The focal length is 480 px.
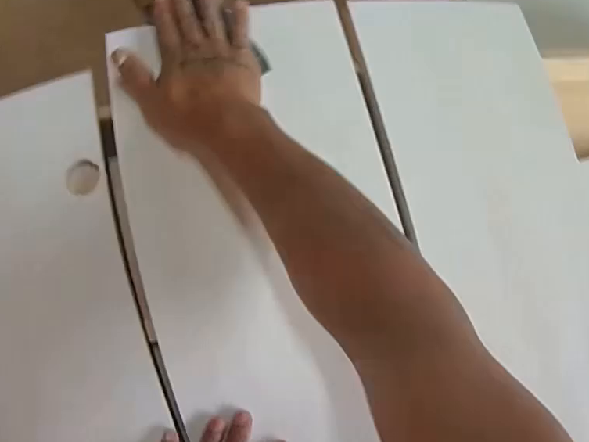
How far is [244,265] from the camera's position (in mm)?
410

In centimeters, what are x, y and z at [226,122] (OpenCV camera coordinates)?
(-5.4, -7.7, 37.0)

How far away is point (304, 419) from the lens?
0.395 m

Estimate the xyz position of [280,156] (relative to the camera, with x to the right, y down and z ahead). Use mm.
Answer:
(-10, -45, 338)

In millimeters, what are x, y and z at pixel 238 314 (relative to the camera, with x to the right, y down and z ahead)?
(-49, 79, 404)

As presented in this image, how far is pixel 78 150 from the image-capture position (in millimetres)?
406

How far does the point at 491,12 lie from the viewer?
51.8cm

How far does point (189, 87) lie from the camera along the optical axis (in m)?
0.394

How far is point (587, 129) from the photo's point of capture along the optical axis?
24.50 inches

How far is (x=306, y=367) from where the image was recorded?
0.403m

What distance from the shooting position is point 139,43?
1.481ft

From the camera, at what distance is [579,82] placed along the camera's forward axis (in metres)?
0.604
